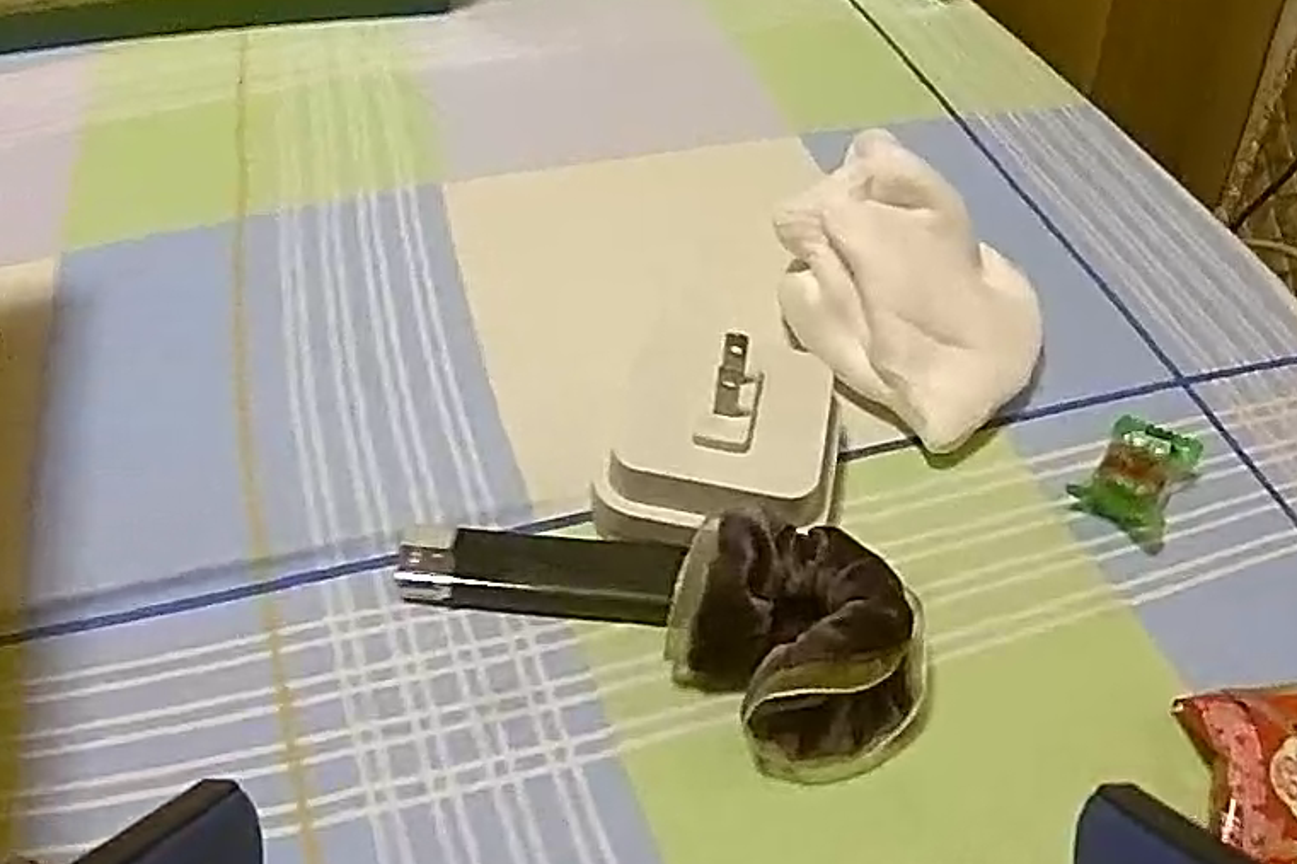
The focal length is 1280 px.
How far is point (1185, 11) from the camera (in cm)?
91.2
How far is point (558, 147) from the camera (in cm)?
48.7
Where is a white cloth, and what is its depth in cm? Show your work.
Position in the image: (899, 297)
Opposite edges: (804, 191), (1006, 401)
Size in pixels = √((1006 - 804)² + (401 - 191)²) = 291 px
Real size ≈ 8.9 cm
Distance from the camera = focal length × real size / size in pixels = 1280 × 8.9 / 291 = 39.1 cm
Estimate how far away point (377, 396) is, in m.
0.381
